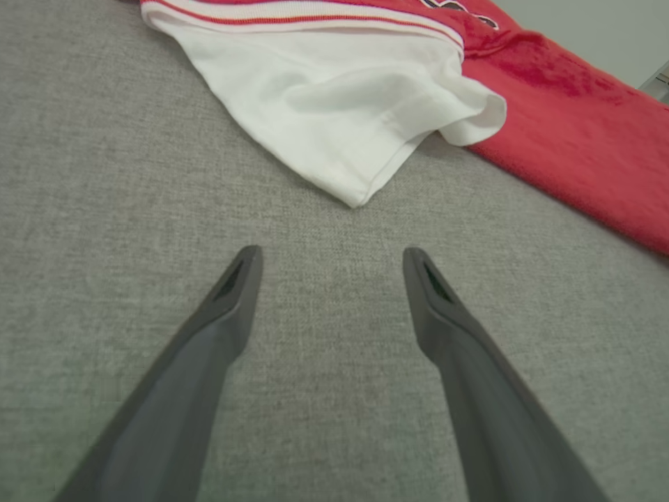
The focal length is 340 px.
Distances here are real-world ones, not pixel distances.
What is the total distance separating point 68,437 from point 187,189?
7.1 cm

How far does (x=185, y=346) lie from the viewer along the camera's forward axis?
69mm

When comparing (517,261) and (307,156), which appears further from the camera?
(517,261)

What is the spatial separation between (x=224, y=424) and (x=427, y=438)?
0.06 m

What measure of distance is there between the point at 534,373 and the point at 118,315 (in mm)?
136

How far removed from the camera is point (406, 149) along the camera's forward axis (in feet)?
0.51

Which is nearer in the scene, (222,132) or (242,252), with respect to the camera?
(242,252)

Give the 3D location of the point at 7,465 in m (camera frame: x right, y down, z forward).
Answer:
(-0.066, 0.044, 0.064)

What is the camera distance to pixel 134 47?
0.13 m

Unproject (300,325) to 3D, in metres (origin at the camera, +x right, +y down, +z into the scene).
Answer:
(-0.010, 0.022, 0.100)

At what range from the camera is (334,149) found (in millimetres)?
133

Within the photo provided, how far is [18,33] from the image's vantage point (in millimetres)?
114

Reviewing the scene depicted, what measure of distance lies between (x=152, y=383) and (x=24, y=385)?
36 mm

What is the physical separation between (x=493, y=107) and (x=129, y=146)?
0.15m

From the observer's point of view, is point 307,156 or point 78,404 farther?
point 307,156

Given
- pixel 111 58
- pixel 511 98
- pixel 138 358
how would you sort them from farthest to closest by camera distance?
pixel 511 98 → pixel 111 58 → pixel 138 358

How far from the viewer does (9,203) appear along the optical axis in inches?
3.36

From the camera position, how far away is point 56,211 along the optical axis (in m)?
0.09

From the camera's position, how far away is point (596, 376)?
13.6 centimetres

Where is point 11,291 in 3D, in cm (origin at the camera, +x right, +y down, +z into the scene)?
(-7.8, 1.0, 7.7)

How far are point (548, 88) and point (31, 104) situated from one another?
27.3cm

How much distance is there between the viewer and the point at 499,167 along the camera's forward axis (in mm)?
182

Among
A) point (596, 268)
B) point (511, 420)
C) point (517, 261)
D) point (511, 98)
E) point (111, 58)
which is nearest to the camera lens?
point (511, 420)
